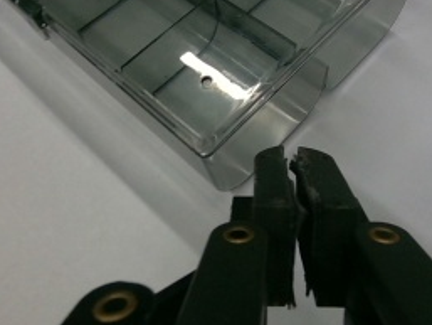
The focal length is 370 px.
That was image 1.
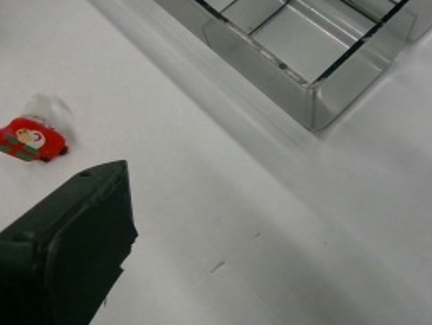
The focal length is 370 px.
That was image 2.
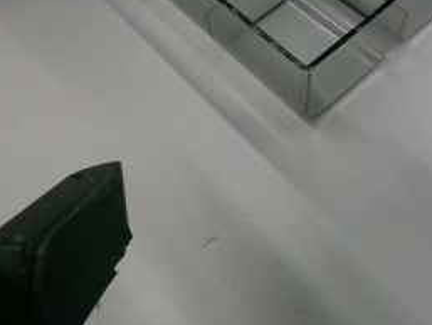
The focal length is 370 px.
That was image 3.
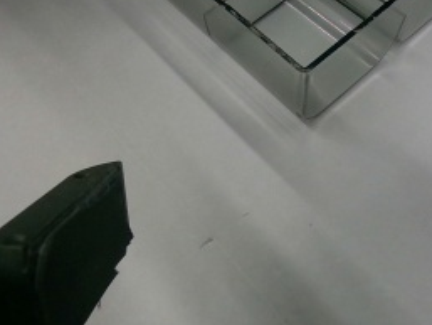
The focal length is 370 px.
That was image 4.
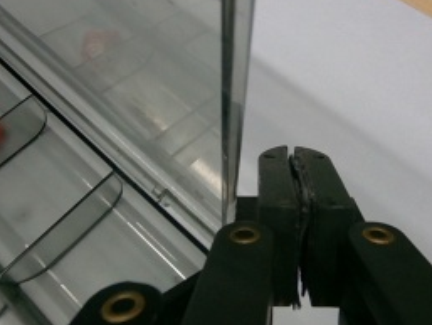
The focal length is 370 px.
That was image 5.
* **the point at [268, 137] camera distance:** 19.1 cm
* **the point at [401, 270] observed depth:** 5.7 cm
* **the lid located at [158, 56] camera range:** 21.7 cm
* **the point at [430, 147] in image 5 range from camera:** 17.9 cm
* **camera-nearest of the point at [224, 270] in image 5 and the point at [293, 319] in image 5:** the point at [224, 270] in image 5
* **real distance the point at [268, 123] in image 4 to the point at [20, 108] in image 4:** 12.1 cm
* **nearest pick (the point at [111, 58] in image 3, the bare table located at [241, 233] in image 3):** the bare table located at [241, 233] in image 3
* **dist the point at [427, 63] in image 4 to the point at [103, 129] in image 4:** 15.6 cm
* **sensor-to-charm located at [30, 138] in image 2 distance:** 16.2 cm
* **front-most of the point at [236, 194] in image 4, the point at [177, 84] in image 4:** the point at [236, 194] in image 4
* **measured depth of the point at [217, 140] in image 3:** 16.4 cm
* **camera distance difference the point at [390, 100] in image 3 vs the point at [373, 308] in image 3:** 2.9 cm
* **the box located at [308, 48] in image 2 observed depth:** 16.7 cm
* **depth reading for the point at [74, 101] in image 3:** 18.6 cm
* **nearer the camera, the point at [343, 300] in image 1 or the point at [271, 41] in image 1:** the point at [343, 300] in image 1
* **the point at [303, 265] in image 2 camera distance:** 13.4 cm
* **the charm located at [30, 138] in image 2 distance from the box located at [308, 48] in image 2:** 12.8 cm
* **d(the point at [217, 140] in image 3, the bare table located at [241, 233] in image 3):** 4.3 cm
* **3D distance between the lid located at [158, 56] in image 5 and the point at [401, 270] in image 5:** 18.9 cm
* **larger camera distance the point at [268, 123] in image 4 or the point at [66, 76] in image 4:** the point at [66, 76] in image 4
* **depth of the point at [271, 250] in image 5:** 6.5 cm
